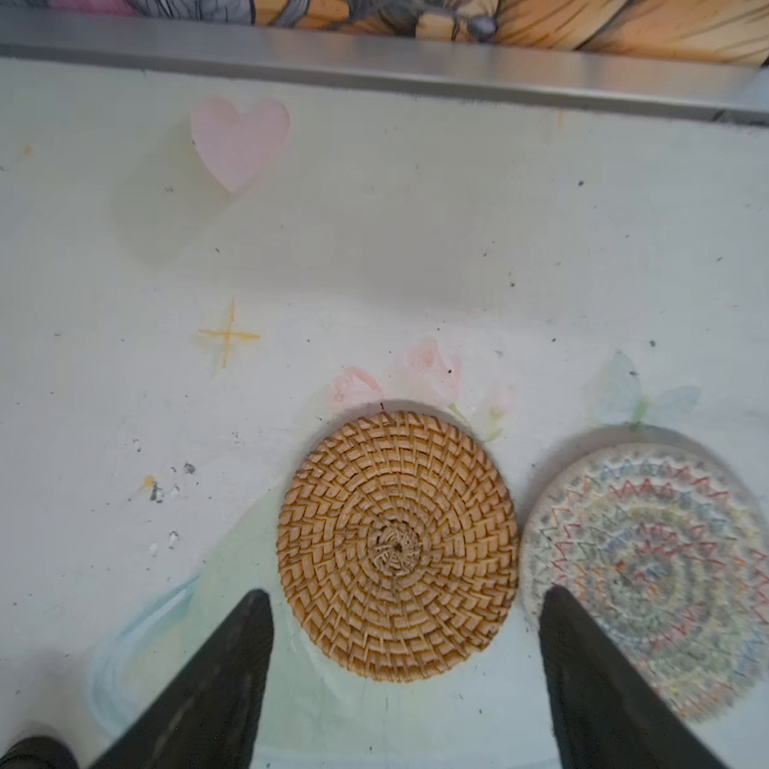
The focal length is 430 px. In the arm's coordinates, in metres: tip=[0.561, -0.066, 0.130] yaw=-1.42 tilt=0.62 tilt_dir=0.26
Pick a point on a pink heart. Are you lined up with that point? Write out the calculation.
Pink heart: at (240, 140)
Going straight down, the gripper lands at: (423, 530)
Error right in the picture ~ -0.090 m
Error up in the picture ~ 0.179 m
Picture right, in the arm's axes = (cos(yaw), sin(yaw)) = (cos(-1.42), sin(-1.42)) = (0.150, -0.989)
Picture up, in the arm's axes = (-sin(yaw), cos(yaw)) = (0.989, 0.150)
Move = error right * picture right + error up * picture up = -0.090 * (0.150, -0.989) + 0.179 * (0.989, 0.150) = (0.164, 0.116) m
Goal = tip + move = (0.561, -0.066) + (0.164, 0.116) = (0.725, 0.050) m
Distance to move = sqrt(0.164**2 + 0.116**2) = 0.201 m
Lined up (within 0.02 m)? 0.201 >= 0.02, so no
